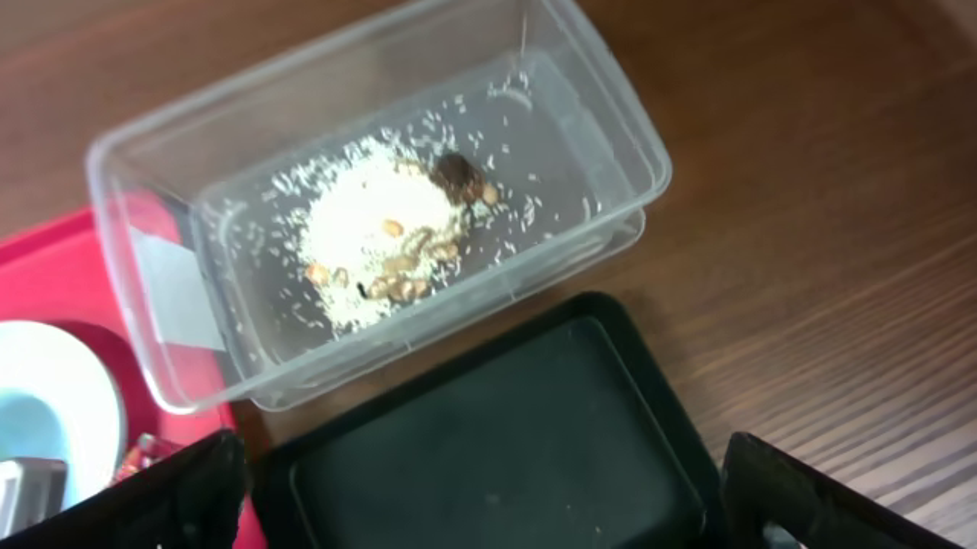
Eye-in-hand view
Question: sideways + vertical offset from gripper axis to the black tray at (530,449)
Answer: right by 3.1 centimeters, down by 18.3 centimeters

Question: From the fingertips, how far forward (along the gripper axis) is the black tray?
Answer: 19.1 centimeters

